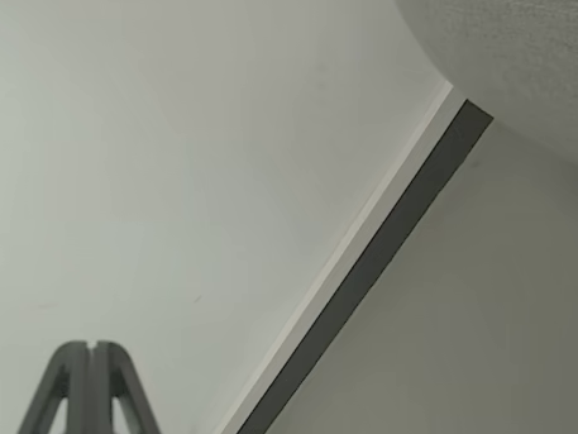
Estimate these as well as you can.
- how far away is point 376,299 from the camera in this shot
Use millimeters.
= 814
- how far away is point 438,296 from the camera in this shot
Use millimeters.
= 738
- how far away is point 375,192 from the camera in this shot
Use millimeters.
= 759
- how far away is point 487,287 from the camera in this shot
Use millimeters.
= 689
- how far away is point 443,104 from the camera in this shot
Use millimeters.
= 732
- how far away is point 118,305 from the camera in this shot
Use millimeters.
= 709
